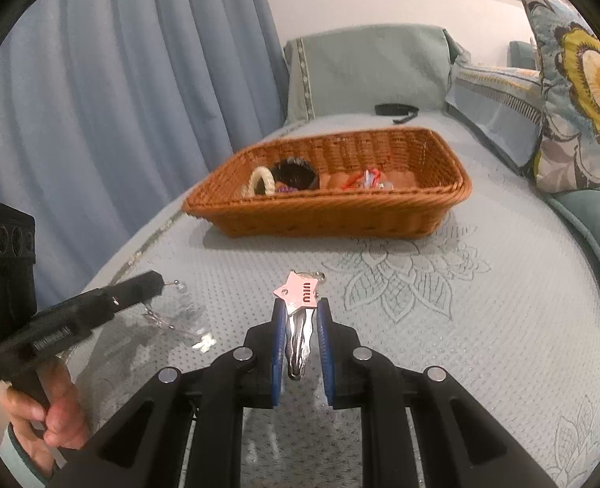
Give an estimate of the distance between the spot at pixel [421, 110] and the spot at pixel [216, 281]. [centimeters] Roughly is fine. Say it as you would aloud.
one hundred three centimetres
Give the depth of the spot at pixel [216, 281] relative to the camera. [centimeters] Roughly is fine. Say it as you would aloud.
twenty-three centimetres
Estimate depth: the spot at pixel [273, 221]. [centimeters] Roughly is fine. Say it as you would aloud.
twenty-three centimetres
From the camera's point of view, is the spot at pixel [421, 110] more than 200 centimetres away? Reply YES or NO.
NO
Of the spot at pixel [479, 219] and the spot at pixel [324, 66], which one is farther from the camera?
the spot at pixel [324, 66]
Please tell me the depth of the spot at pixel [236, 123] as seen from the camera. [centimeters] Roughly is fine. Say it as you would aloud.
eighty centimetres
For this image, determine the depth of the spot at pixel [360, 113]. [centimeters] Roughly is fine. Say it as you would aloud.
ninety-two centimetres
